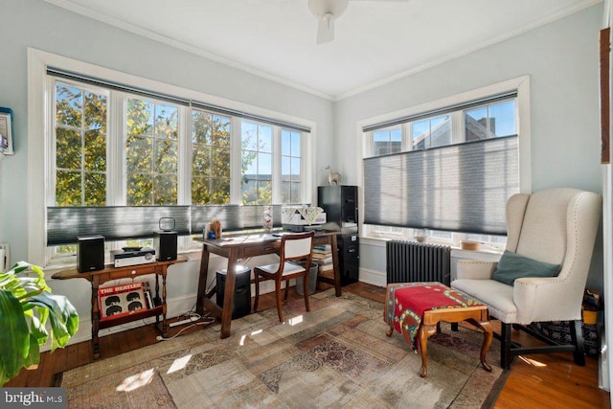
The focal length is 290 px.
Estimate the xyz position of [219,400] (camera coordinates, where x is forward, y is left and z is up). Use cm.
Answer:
(167, 51, -115)

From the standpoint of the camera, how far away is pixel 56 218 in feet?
7.48

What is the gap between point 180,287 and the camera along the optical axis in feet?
9.52

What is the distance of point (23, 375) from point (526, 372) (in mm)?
3365

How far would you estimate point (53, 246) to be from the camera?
2291mm

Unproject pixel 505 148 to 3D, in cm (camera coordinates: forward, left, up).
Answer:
(276, -192, 54)

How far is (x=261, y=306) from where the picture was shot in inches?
124

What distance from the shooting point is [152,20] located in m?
2.53

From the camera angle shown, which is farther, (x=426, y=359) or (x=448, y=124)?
(x=448, y=124)

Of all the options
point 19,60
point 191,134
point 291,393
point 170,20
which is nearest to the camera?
point 291,393

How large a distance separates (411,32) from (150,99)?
2.55 meters

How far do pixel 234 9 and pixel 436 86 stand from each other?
2302 millimetres

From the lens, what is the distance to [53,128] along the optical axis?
231cm

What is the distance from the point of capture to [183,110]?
296 cm

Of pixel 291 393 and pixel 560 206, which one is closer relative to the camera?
pixel 291 393

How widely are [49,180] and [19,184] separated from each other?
188 millimetres

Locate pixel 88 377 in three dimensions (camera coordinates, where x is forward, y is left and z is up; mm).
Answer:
(1873, 1428, -1136)

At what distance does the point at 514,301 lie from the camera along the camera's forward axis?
6.56 feet

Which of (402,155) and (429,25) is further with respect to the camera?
(402,155)

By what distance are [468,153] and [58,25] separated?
3.85 m

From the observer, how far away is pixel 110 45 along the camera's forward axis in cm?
251

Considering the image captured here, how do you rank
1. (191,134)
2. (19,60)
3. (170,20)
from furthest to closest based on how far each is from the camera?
(191,134) > (170,20) > (19,60)

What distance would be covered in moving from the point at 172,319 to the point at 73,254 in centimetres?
104
